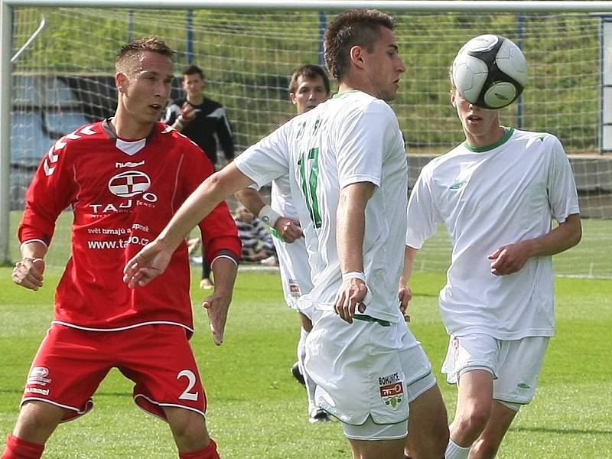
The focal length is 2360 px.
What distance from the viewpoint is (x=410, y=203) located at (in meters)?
11.1

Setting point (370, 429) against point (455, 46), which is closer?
point (370, 429)

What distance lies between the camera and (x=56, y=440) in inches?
494

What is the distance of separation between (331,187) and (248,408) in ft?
21.2

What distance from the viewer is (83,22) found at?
42625mm

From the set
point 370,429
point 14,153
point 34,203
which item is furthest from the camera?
point 14,153

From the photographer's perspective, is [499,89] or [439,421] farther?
[499,89]

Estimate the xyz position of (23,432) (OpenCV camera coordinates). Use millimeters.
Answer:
(-1076, 773, 8984)

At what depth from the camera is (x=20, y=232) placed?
977cm

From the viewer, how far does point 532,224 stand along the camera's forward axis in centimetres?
1041

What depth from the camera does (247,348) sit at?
61.5ft

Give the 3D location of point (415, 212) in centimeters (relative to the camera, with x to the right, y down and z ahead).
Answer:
(51, -8, 1112)

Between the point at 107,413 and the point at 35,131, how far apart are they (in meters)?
22.7

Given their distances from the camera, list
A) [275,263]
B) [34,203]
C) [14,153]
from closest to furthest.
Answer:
[34,203]
[275,263]
[14,153]

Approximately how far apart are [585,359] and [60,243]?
1497 cm

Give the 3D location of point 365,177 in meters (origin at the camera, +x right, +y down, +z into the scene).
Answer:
(0.19, -0.17, 7.68)

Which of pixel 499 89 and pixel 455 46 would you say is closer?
pixel 499 89

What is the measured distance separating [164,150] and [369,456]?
2.01 m

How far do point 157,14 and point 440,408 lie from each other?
2890cm

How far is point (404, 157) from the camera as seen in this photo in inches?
327

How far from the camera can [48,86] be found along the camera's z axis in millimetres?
38312

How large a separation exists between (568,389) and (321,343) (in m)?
7.83

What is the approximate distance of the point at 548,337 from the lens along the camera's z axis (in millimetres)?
10406
